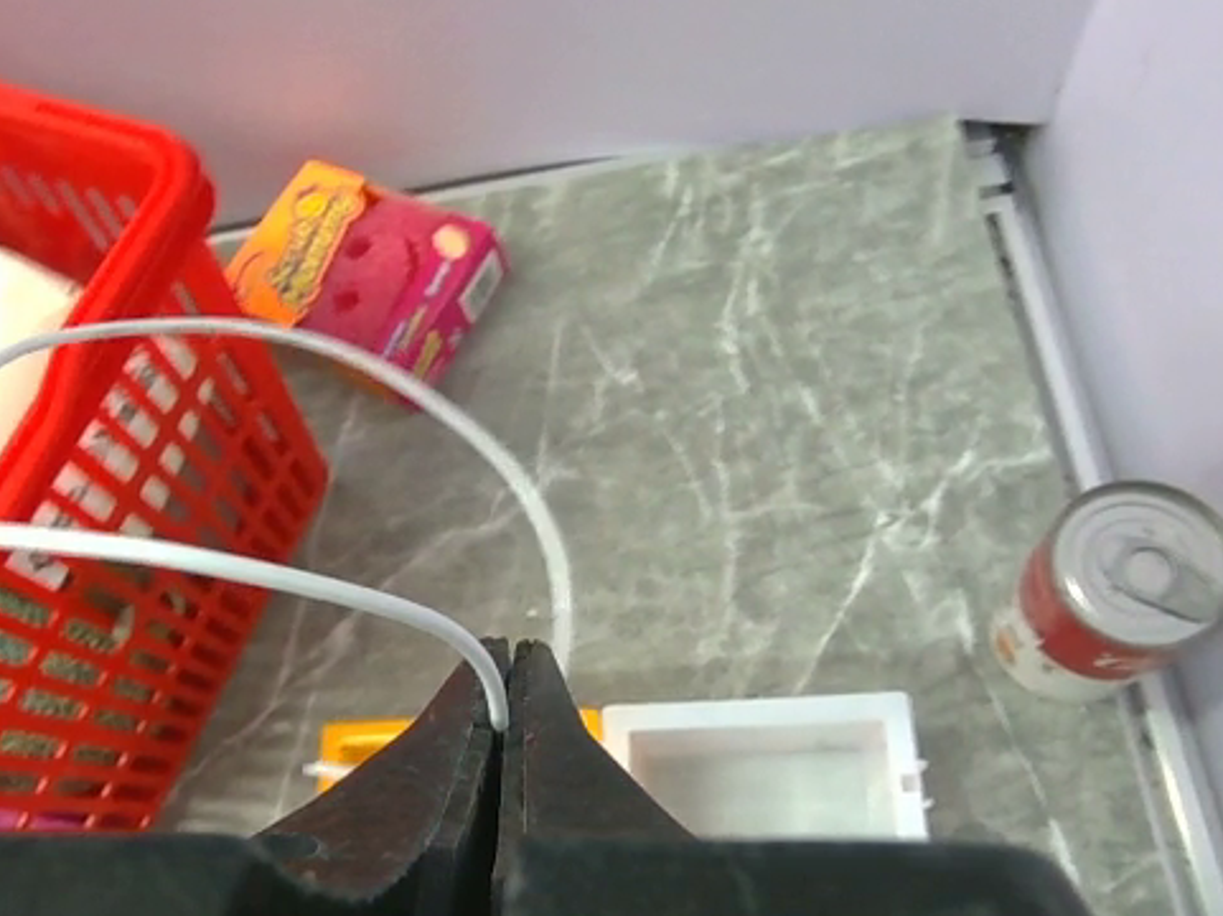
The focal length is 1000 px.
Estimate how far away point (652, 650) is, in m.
0.494
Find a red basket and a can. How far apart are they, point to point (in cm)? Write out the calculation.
Red basket: pixel (36, 693), depth ~ 38.2 cm
Can: pixel (1127, 578), depth ~ 37.1 cm
Gap in the image plane ~ 41.6 cm
Depth gap = 38.2 - 37.1 = 1.1 cm
Distance = sqrt(gap in the image plane**2 + depth gap**2) = sqrt(41.6**2 + 1.1**2) = 41.6 cm
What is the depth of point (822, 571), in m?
0.492
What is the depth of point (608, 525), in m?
0.521
